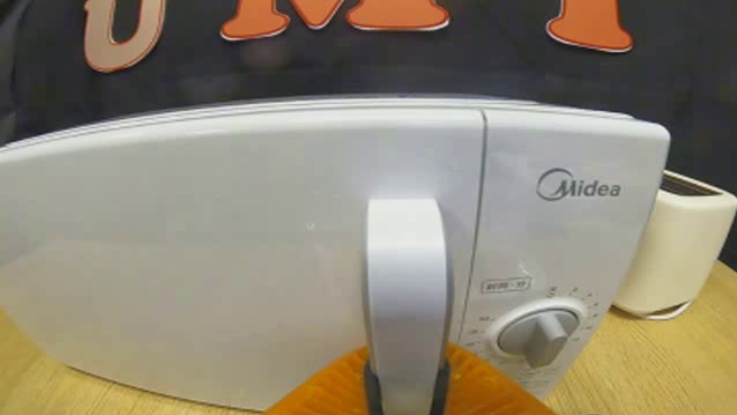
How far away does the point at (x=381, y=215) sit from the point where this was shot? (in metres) 0.111 metres
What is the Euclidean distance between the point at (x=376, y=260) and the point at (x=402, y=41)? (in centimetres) 55.4 centimetres
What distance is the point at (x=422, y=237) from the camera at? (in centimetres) 10.1 centimetres
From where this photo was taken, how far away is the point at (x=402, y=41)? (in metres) 0.548 metres
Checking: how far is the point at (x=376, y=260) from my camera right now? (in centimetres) 9.9 centimetres
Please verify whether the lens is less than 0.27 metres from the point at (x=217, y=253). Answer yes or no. yes
